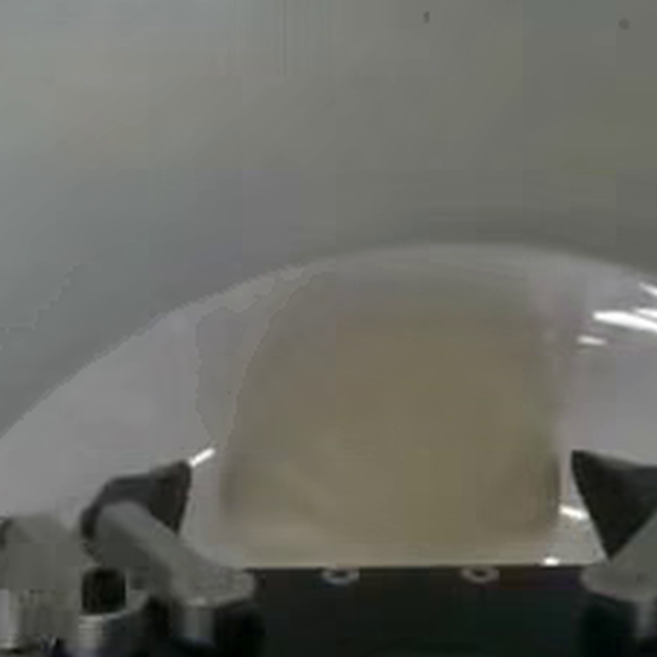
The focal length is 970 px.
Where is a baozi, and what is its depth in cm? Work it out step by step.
Location: (389, 404)
Opposite edges: (235, 416), (559, 416)
Size in the image = 559 - 235 = 324 px
Real size ≈ 7.9 cm
Depth = focal length · real size / size in the image = 970 · 7.9 / 324 = 23.7 cm
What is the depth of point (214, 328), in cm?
22.6
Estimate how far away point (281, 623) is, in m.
0.153
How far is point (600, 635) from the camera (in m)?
0.152
